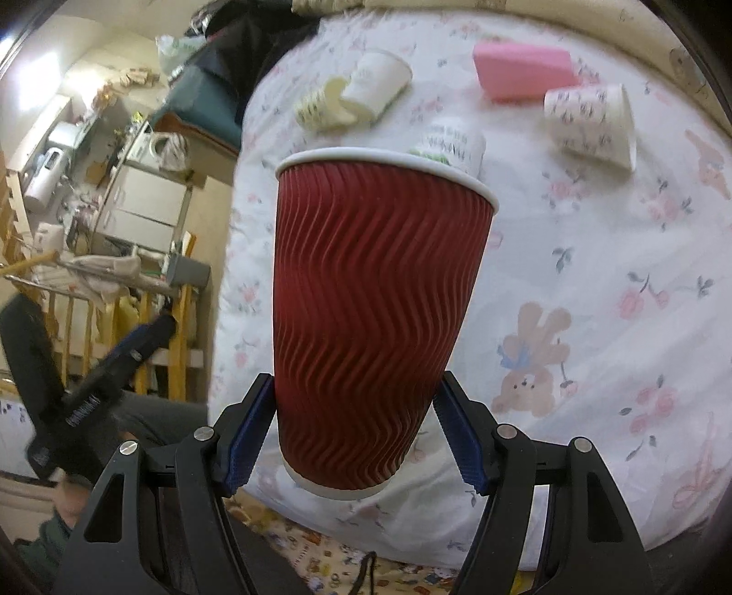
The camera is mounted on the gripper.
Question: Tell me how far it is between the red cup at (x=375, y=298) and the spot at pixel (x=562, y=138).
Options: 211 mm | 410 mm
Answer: 211 mm

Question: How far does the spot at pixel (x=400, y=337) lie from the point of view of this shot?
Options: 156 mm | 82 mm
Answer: 82 mm

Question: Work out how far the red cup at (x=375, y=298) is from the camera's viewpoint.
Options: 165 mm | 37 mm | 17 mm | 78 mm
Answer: 78 mm

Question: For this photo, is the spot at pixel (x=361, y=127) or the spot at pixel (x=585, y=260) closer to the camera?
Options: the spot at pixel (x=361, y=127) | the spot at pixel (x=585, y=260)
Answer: the spot at pixel (x=585, y=260)

